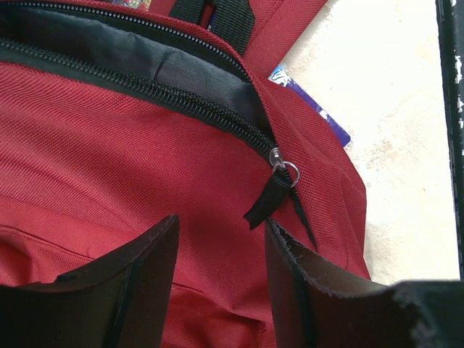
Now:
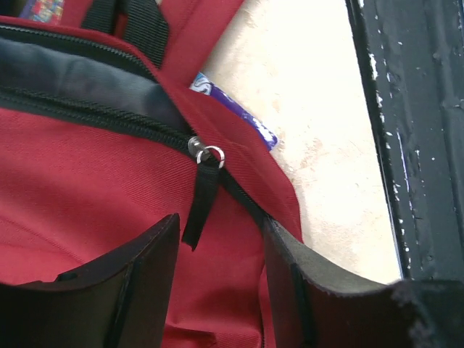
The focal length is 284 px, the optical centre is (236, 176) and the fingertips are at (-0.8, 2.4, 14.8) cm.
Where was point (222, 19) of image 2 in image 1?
[307, 14]
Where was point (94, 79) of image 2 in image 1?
[188, 71]
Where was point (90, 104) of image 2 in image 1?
[187, 93]
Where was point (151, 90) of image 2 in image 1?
[240, 88]
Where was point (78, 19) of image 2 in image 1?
[167, 8]
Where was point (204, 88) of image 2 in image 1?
[281, 81]
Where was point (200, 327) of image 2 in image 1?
[253, 314]
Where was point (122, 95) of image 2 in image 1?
[213, 89]
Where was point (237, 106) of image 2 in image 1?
[312, 100]
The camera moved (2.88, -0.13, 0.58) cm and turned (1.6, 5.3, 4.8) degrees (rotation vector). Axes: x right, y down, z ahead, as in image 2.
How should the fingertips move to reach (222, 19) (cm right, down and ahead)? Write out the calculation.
In image 1: (307, 14)
Lens distortion: small
Without the rotation = (307, 14) rotated by (-1.6, -5.3, -4.8) degrees = (266, 23)
Disparity in x = 266 - 222 = 44 px
Pixels from centre = 266 - 236 = 30 px
Depth = (focal length * move right - pixels from centre * move ahead) / disparity = (284 * 2.88 - 30 * 0.58) / 44 = (817.92 - 17.4) / 44 = 800.52 / 44 = 18.2 cm
Right of the camera = (x - centre x) * depth / focal length = (222 - 236) * 18.2 / 284 = -0.9 cm
Down from the camera = (y - centre y) * depth / focal length = (19 - 176) * 18.2 / 284 = -10.1 cm
Offset = (right, down, depth) - fingertips = (-0.9, -10.1, 18.2) - (-0.8, 2.4, 14.8) = (-0.1, -12.5, 3.4) cm
Is that point where the fingertips would close? no
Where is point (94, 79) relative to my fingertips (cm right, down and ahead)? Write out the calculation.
In image 1: (188, 71)
Lens distortion: small
Without the rotation = (188, 71) rotated by (-1.6, -5.3, -4.8) degrees = (153, 83)
Disparity in x = 153 - 94 = 59 px
Pixels from centre = 153 - 236 = -83 px
Depth = (focal length * move right - pixels from centre * move ahead) / disparity = (284 * 2.88 - (-83) * 0.58) / 59 = (817.92 - (-48.14)) / 59 = 866.06 / 59 = 14.7 cm
Right of the camera ~ -7.5 cm
Down from the camera ~ -5.1 cm
Offset = (right, down, depth) - fingertips = (-7.5, -5.1, 14.7) - (-0.8, 2.4, 14.8) = (-6.7, -7.5, -0.1) cm
Is that point where the fingertips would close? no
